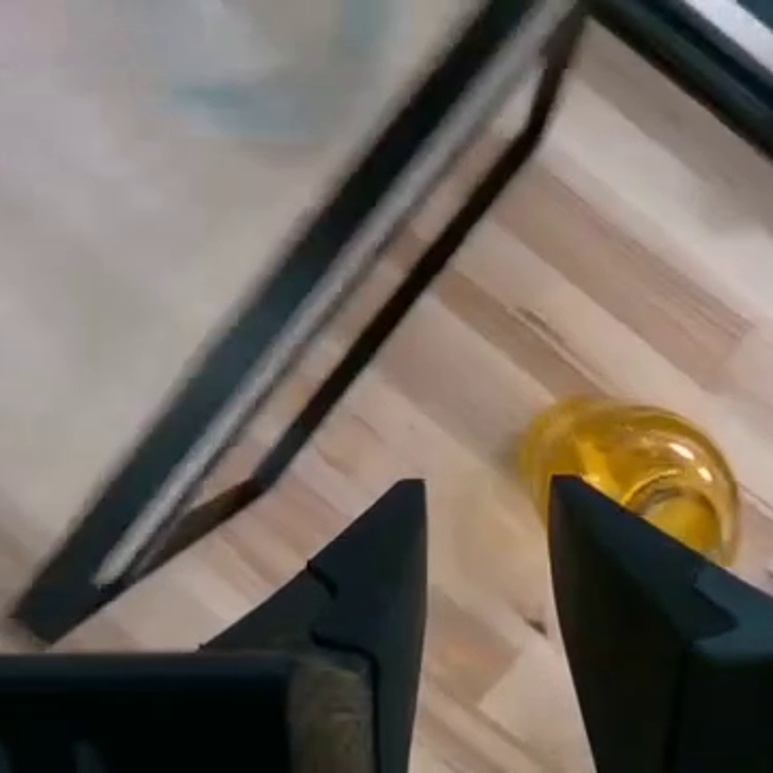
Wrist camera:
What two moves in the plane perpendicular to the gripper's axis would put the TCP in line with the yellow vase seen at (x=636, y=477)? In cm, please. Right by 5.6 cm; down by 4.8 cm.
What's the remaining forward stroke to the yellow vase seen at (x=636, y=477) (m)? About 0.101 m.
